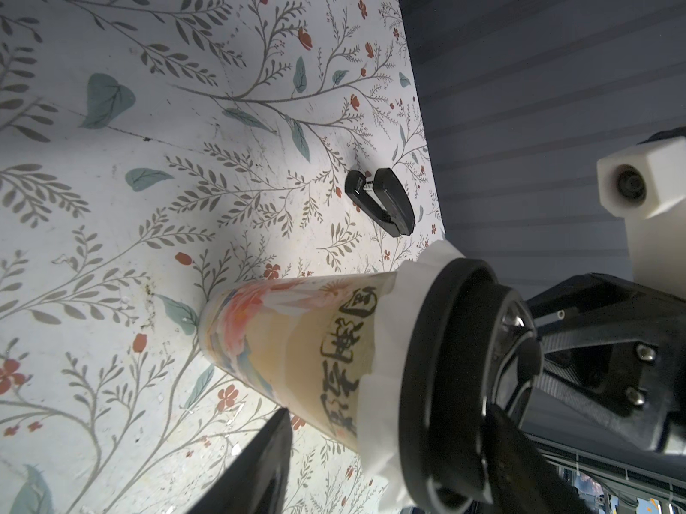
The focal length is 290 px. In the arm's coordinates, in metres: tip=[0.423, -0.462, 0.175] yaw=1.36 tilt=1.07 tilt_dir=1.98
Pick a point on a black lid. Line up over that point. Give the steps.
Black lid: pixel (445, 378)
Going straight down, the gripper lands at: (344, 407)
Offset right in the picture ≈ -0.004 m
Offset up in the picture ≈ 0.018 m
Picture right, in the arm's axes = (cos(yaw), sin(yaw)) = (cos(1.36), sin(1.36)) = (0.209, 0.978)
Picture up, in the arm's axes = (-sin(yaw), cos(yaw)) = (-0.978, 0.209)
Move = offset right × picture right + offset up × picture up = -0.004 × (0.209, 0.978) + 0.018 × (-0.978, 0.209) = (-0.018, 0.000) m
New position = tip + move = (0.423, -0.462) + (-0.018, 0.000) = (0.405, -0.462) m
Length of the move = √((-0.018)² + 0.000²) = 0.018 m
Lined up before the move (within 0.02 m)? 0.018 < 0.02, so yes
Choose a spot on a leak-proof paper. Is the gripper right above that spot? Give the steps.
Leak-proof paper: pixel (376, 423)
Going straight down, the gripper lands at: (344, 407)
Offset right in the picture ≈ -0.011 m, after correcting for the viewing angle (in raw pixels, the point is right of the landing spot)
Offset up in the picture ≈ 0.005 m, after correcting for the viewing angle (in raw pixels, the point is below the landing spot)
Picture right, in the arm's axes = (cos(yaw), sin(yaw)) = (cos(1.36), sin(1.36)) = (0.209, 0.978)
Picture up, in the arm's axes = (-sin(yaw), cos(yaw)) = (-0.978, 0.209)
Move = offset right × picture right + offset up × picture up = -0.011 × (0.209, 0.978) + 0.005 × (-0.978, 0.209) = (-0.007, -0.010) m
New position = tip + move = (0.423, -0.462) + (-0.007, -0.010) = (0.416, -0.472) m
Length of the move = √((-0.007)² + (-0.010)²) = 0.012 m
Lined up (within 0.02 m)? 0.012 < 0.02, so yes
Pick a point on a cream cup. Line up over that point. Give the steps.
Cream cup: pixel (285, 338)
Going straight down, the gripper lands at: (344, 407)
Offset right in the picture ≈ -0.001 m
Offset up in the picture ≈ 0.020 m
Picture right, in the arm's axes = (cos(yaw), sin(yaw)) = (cos(1.36), sin(1.36)) = (0.209, 0.978)
Picture up, in the arm's axes = (-sin(yaw), cos(yaw)) = (-0.978, 0.209)
Move = offset right × picture right + offset up × picture up = -0.001 × (0.209, 0.978) + 0.020 × (-0.978, 0.209) = (-0.020, 0.003) m
New position = tip + move = (0.423, -0.462) + (-0.020, 0.003) = (0.403, -0.459) m
Length of the move = √((-0.020)² + 0.003²) = 0.02022 m
Lined up before the move (within 0.02 m)? 0.02022 ≥ 0.02, so no
